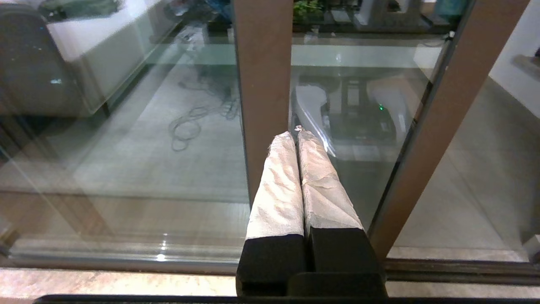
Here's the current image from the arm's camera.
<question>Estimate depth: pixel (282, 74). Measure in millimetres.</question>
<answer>Pixel (282, 74) sits about 304 mm away.</answer>
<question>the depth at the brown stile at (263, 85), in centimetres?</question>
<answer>Close to 31.2 cm.</answer>
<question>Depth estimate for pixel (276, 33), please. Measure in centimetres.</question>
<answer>Close to 27.3 cm.</answer>
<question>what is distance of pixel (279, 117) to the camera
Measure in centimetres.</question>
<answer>34.6 cm.</answer>
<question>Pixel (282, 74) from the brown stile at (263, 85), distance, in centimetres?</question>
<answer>About 2.4 cm, straight-line.</answer>
